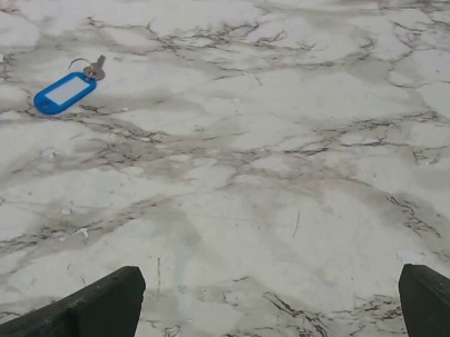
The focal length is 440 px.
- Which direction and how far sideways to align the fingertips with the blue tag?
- Left 14.8 cm
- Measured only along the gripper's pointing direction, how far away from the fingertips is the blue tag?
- 19.9 cm
